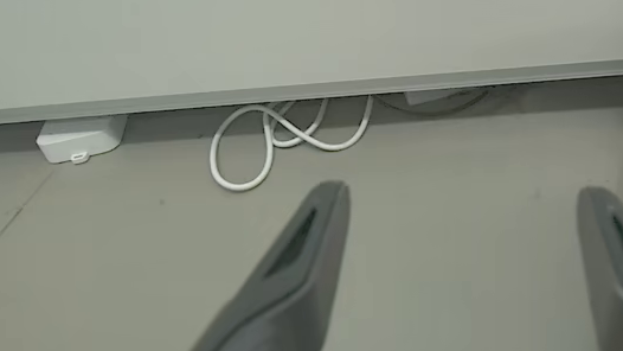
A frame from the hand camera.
In this photo, of the spot at pixel (x=130, y=221) and the spot at pixel (x=52, y=154), the more distant one is the spot at pixel (x=52, y=154).
From the viewpoint of this photo, the small white box near (x=79, y=140) is 0.82 m away.
The distance from the camera to the spot at pixel (x=143, y=157) comes out to 0.80 m.
Measured from the camera, the farther of the spot at pixel (x=134, y=279) and the spot at pixel (x=602, y=10) is the spot at pixel (x=134, y=279).
In camera coordinates, the spot at pixel (x=515, y=229) has a depth of 0.56 m.
Along the camera's viewing axis, the spot at pixel (x=544, y=171) is 0.60 m out.
